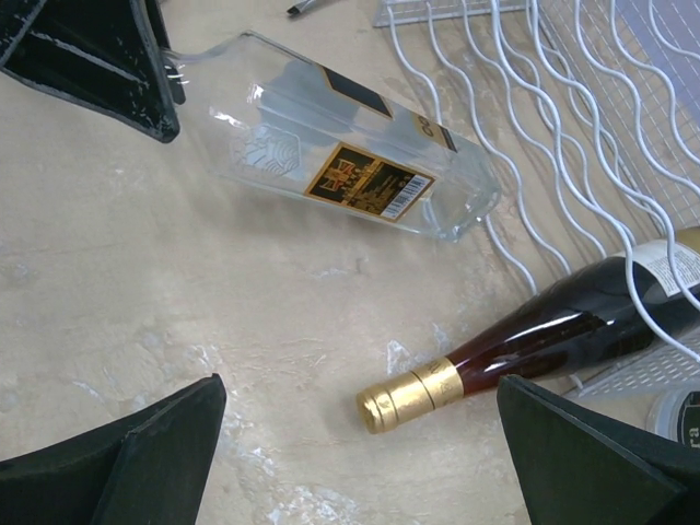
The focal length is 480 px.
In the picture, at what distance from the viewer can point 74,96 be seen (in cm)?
21.8

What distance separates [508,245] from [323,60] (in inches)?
8.88

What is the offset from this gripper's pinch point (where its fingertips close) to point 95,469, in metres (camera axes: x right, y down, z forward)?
(-0.044, -0.005, -0.069)

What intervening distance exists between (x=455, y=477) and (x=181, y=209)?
268 millimetres

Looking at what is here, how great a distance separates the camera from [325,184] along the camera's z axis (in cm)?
28.7

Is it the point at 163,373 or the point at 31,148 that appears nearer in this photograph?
the point at 163,373

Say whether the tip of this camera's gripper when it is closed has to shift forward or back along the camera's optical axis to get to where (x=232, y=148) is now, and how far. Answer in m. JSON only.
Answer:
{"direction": "forward", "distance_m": 0.114}

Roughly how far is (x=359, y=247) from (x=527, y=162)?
0.189m

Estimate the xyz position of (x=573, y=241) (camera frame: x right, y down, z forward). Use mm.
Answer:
(199, -19, 413)

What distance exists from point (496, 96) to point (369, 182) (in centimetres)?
22.8

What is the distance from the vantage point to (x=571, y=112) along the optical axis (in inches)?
18.44

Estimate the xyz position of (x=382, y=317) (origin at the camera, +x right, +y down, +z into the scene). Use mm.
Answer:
(24, 41, 349)

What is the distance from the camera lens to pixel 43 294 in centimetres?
30.0

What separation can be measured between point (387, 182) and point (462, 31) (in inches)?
10.29

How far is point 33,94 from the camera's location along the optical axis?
0.341 m

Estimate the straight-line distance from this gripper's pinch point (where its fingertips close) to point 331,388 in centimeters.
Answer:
18.4

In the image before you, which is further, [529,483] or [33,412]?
[33,412]

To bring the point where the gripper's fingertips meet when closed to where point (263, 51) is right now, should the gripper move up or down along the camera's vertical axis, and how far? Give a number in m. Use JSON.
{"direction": "up", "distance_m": 0.151}

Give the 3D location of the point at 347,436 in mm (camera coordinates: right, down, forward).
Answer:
(-2, 116, 314)

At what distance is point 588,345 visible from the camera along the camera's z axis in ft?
1.016

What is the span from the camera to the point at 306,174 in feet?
0.912

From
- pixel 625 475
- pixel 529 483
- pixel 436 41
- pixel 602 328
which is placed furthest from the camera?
pixel 436 41

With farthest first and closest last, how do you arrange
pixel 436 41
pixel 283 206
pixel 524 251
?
1. pixel 436 41
2. pixel 524 251
3. pixel 283 206

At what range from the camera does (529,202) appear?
41.7 cm

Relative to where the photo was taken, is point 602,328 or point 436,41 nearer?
point 602,328

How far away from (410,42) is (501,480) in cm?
38.4

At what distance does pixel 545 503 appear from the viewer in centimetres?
10.6
